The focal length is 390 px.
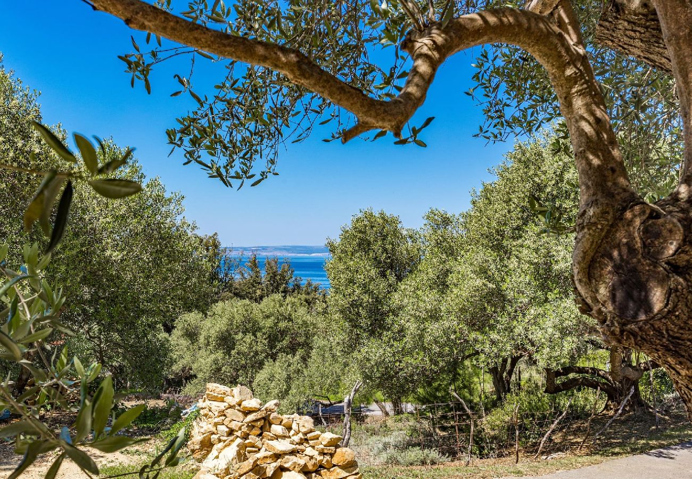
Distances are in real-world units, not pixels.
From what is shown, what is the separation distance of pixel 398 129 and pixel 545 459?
9.67 m

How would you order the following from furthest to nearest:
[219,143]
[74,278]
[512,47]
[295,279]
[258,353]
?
1. [295,279]
2. [258,353]
3. [74,278]
4. [512,47]
5. [219,143]

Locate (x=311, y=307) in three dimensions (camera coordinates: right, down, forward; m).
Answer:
(-2.40, 4.67, 27.12)

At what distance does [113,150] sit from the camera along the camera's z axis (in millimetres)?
11383

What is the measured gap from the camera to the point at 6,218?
923 cm

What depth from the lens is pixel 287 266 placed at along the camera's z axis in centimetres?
3167

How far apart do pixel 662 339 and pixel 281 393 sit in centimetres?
1194

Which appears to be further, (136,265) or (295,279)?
(295,279)

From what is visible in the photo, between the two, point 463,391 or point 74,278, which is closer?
point 74,278

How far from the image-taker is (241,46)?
1.33 meters

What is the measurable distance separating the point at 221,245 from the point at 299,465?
25475 millimetres

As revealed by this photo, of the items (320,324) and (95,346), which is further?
(320,324)

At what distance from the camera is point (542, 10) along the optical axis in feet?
6.85

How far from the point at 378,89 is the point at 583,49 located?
3.42 feet

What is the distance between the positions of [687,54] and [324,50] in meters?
2.10

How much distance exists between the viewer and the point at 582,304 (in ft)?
5.90

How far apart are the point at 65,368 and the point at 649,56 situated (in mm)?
3254

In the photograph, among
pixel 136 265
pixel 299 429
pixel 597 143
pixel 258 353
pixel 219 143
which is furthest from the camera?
pixel 258 353

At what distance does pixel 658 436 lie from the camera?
912cm

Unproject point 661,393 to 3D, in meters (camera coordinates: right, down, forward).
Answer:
(9.61, 4.67, 12.00)

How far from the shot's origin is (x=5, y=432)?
602mm

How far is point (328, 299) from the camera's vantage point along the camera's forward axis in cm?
1227

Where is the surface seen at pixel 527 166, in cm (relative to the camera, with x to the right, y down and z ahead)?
(552, -223, 1202)
